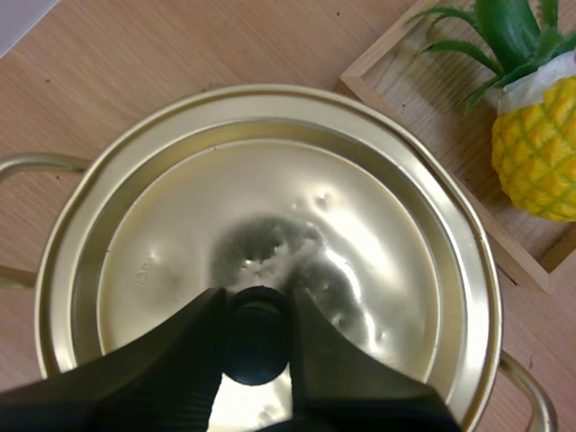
| dist the black knob seen at (256, 338) to the spot at pixel (425, 278) (cm) | 6.8 |
| the black knob seen at (256, 338) z distance from camera (cm) | 11.2 |
| nearer the camera, the spot at pixel (349, 364) or the spot at pixel (499, 203) | spot at pixel (349, 364) |
| Euclidean the spot at pixel (83, 17)–the spot at pixel (436, 354) (cm) | 25.1 |
| farther-by the spot at pixel (83, 17) vs the spot at pixel (496, 138) (cm) | 2.7 |
| Euclidean the spot at pixel (349, 364)–the spot at pixel (14, 379) (cm) | 22.6 |
| nearer of the spot at pixel (14, 379) and the spot at pixel (436, 354) | spot at pixel (436, 354) |
| the spot at pixel (425, 278) camera distance (cm) | 13.4 |
